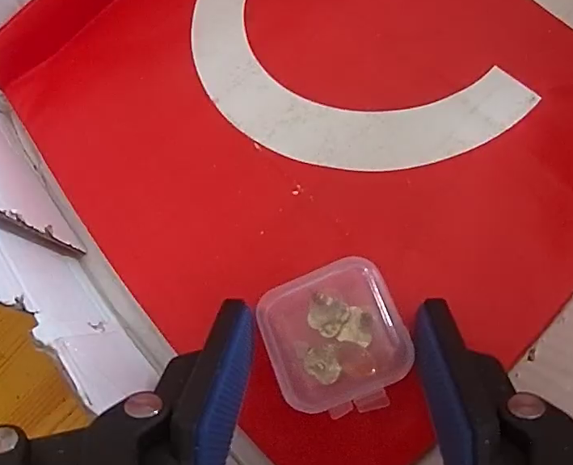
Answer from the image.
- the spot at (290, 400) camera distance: 0.121 m
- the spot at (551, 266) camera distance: 0.129 m
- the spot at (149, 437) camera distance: 0.076 m
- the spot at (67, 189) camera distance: 0.169 m
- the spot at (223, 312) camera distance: 0.116 m
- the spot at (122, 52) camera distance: 0.180 m
